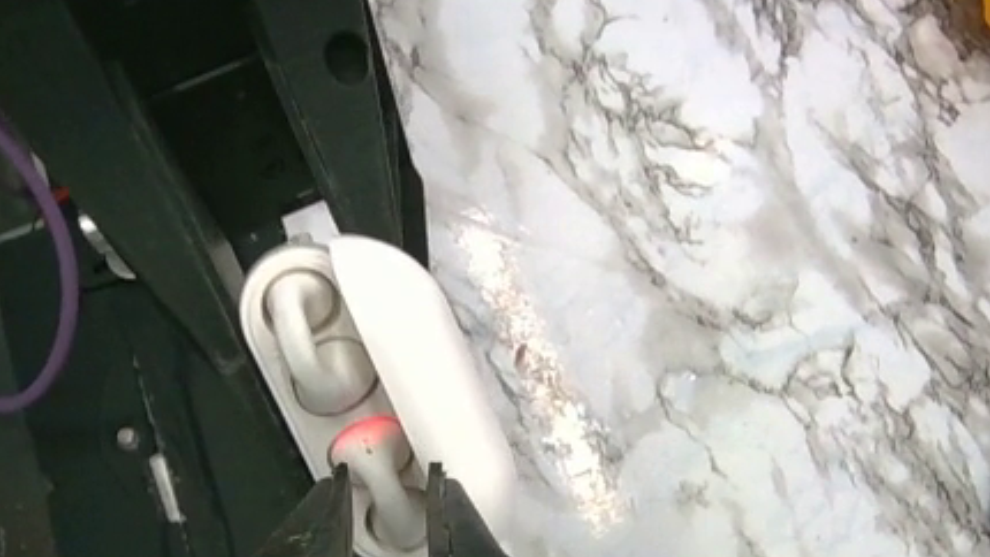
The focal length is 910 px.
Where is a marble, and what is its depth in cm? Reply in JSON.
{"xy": [795, 245], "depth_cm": 46.1}
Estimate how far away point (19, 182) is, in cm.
50.6
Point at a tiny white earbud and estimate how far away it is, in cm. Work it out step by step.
Pixel: (369, 445)
Opposite edges: (355, 423), (417, 547)
Size in the image = √((417 − 355)² + (547 − 423)²) = 139 px
Physical size ≈ 2.7 cm
Distance from the camera = focal length × physical size / size in the image = 910 × 2.7 / 139 = 17.7 cm
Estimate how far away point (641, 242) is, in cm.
46.8
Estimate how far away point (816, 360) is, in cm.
44.2
